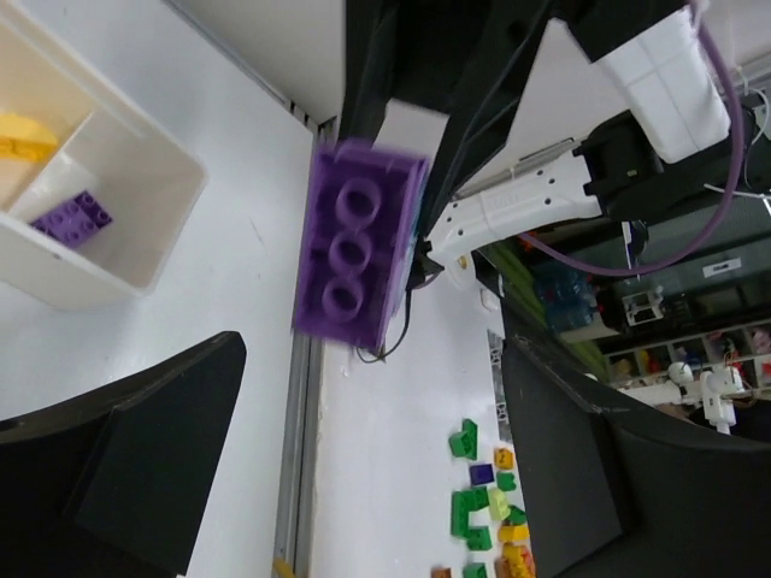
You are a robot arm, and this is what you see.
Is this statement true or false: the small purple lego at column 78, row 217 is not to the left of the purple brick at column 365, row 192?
false
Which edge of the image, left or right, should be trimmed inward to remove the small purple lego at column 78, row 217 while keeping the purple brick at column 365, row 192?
left
